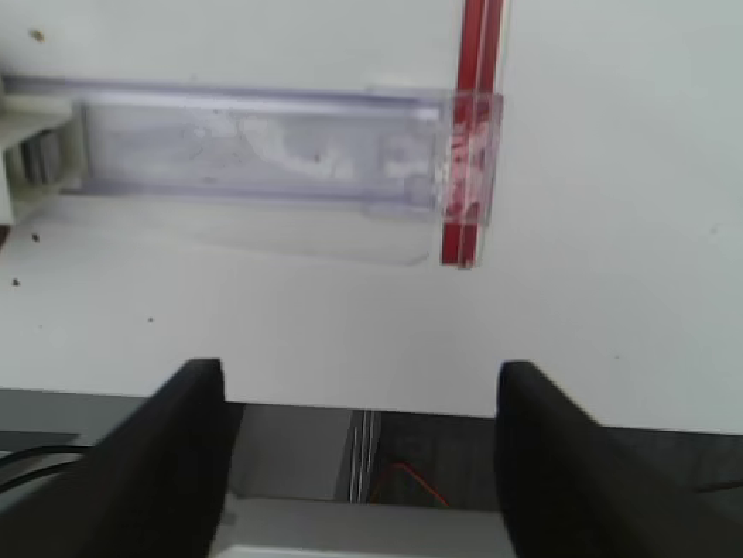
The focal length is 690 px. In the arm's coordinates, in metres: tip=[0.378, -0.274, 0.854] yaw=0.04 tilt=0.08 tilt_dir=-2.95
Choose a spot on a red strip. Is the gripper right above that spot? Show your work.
Red strip: pixel (473, 48)
Going straight down, the gripper lands at: (386, 217)
Error right in the picture ~ 0.022 m
Error up in the picture ~ 0.049 m
Picture right, in the arm's axes = (cos(yaw), sin(yaw)) = (cos(0.04), sin(0.04)) = (0.999, 0.040)
Picture up, in the arm's axes = (-sin(yaw), cos(yaw)) = (-0.040, 0.999)
Move = error right * picture right + error up * picture up = 0.022 * (0.999, 0.040) + 0.049 * (-0.040, 0.999) = (0.020, 0.050) m
New position = tip + move = (0.378, -0.274) + (0.020, 0.050) = (0.398, -0.224) m
Distance to move = sqrt(0.020**2 + 0.050**2) = 0.054 m
Lined up (within 0.02 m)? 0.054 >= 0.02, so no
